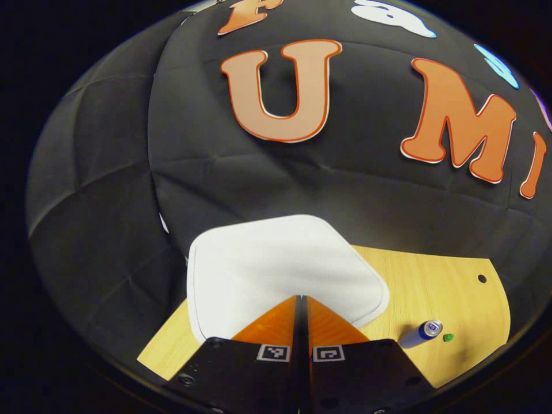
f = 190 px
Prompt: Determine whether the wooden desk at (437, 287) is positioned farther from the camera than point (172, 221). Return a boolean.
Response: False

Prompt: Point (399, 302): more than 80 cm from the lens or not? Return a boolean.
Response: False

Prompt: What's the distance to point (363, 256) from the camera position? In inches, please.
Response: 22.8 in.

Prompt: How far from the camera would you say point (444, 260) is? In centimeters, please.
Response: Roughly 47.0 cm from the viewpoint.

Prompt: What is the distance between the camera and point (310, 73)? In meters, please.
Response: I'd estimate 0.306 m.

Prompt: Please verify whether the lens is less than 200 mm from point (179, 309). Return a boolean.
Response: False

